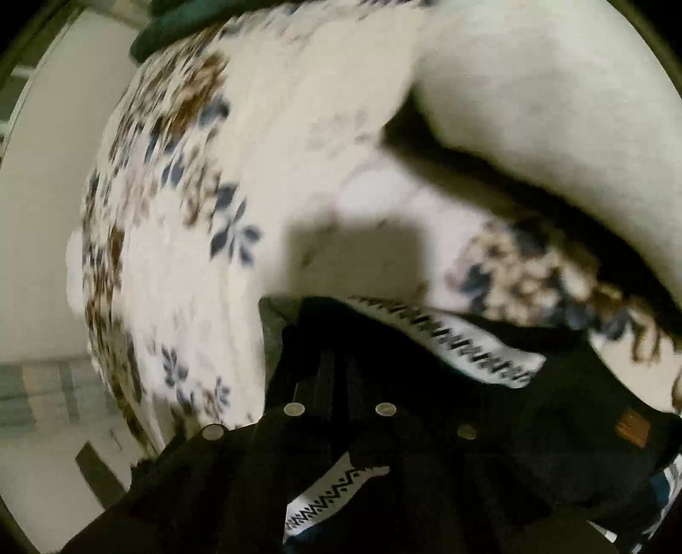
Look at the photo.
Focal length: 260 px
| sensor-to-point (362, 281) distance | 5.3 in |
| point (430, 169) distance from viewpoint | 4.7 in |
| point (484, 264)-point (255, 119) closer to camera | point (484, 264) |
| camera proximity point (221, 256) vs point (446, 273) | point (446, 273) |
| point (205, 177) depth value | 7.5 in |
| Distance (point (446, 273), point (221, 256)) | 5.9 in |
